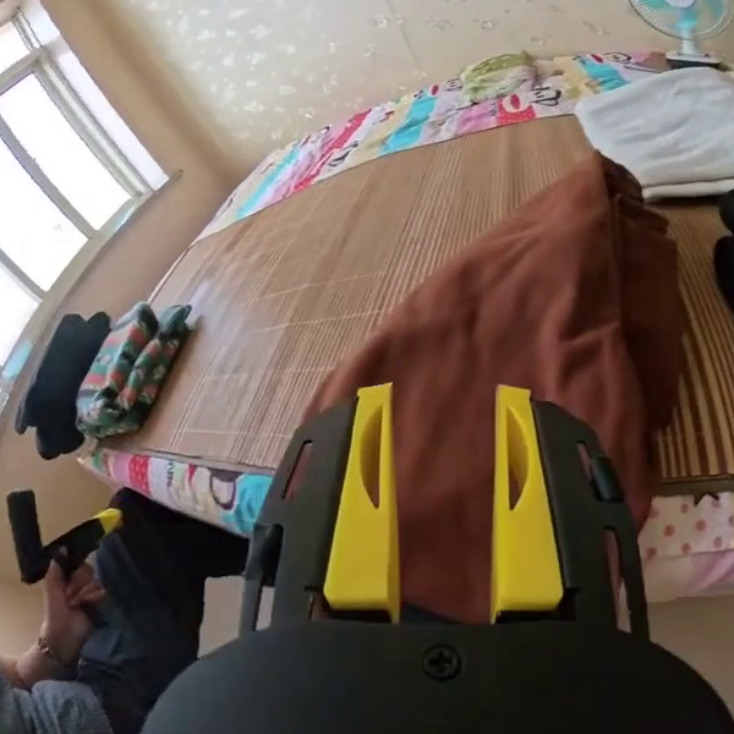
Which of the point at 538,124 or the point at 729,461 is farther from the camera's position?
the point at 538,124

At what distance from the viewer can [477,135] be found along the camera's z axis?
0.62 meters

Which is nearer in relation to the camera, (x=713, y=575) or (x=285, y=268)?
(x=713, y=575)

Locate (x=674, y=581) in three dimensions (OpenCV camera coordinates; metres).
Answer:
(0.196, 0.140, 0.134)

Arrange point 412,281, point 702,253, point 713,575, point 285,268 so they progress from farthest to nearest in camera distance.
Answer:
point 285,268 → point 412,281 → point 702,253 → point 713,575

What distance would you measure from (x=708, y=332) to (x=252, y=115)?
198.2 cm

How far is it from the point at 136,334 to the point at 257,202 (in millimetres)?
678

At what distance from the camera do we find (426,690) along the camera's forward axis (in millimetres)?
36

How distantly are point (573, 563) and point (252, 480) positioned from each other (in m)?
0.36

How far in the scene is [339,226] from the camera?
620mm

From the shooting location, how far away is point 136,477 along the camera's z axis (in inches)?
20.80

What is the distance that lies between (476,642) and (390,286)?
0.41 m

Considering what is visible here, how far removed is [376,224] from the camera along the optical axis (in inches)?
21.85

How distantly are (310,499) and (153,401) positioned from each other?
0.68 metres

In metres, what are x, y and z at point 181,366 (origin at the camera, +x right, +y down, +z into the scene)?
(-0.364, -0.007, 0.634)

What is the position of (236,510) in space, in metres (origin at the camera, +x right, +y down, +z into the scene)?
(-0.156, 0.159, 0.365)

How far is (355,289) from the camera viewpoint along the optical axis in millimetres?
464

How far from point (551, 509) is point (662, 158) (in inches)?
19.21

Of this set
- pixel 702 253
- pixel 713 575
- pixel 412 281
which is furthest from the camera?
pixel 412 281

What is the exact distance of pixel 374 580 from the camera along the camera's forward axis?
60 mm

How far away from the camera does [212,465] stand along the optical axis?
408mm

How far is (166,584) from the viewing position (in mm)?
468

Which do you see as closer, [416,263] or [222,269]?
[416,263]
